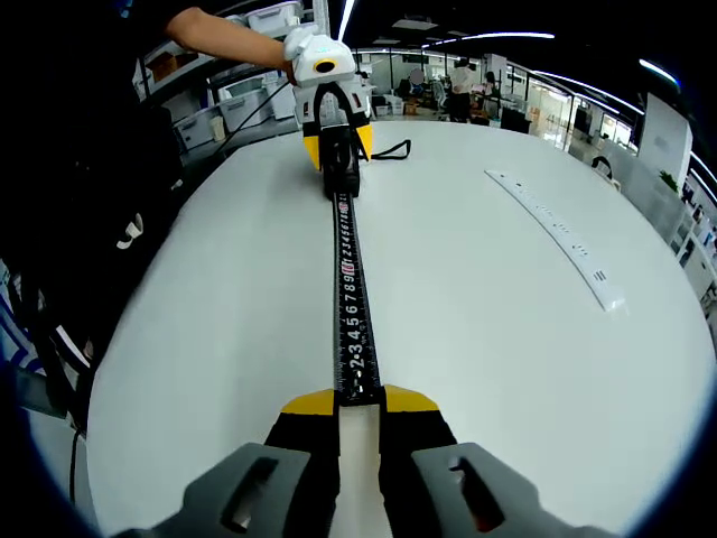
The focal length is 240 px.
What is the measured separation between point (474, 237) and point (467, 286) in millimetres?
70

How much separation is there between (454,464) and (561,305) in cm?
19.0

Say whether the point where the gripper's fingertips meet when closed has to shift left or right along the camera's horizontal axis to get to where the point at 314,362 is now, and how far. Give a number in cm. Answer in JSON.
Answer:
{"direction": "left", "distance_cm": 3.6}

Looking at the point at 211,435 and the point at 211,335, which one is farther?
the point at 211,335

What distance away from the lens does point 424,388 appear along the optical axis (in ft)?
0.426

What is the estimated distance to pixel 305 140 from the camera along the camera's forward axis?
267 mm

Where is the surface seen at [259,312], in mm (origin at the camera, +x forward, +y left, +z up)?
(177, 83, -29)

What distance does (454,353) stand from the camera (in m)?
0.143

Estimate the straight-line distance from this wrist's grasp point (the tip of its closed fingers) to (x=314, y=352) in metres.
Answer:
0.046

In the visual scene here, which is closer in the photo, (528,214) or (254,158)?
(528,214)

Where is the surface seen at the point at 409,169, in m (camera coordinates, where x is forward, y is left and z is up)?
(0.338, -0.074, 0.166)

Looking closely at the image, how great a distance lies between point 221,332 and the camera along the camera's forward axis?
16.5 cm

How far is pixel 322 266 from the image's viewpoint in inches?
8.13

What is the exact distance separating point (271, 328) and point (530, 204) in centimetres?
35.2

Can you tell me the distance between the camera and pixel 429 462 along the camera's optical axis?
0.048m

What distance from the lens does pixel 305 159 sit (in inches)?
16.20

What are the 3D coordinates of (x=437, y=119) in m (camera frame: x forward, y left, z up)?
(3.666, -1.453, 3.030)

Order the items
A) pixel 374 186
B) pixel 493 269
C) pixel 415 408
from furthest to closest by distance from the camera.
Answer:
pixel 374 186 > pixel 493 269 > pixel 415 408

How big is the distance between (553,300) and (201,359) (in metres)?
0.302

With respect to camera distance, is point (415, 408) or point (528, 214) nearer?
point (415, 408)

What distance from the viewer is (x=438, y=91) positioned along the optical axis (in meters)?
3.584

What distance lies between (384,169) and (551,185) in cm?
32.5

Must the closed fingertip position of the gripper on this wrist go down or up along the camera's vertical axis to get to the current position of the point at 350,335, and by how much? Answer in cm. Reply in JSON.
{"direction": "up", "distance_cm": 2.4}

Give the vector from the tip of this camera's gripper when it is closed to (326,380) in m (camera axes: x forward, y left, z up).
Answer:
(0.012, 0.026, -0.004)

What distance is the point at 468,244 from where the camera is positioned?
0.213m

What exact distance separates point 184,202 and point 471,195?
20.23 inches

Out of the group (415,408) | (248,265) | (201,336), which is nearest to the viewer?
(415,408)
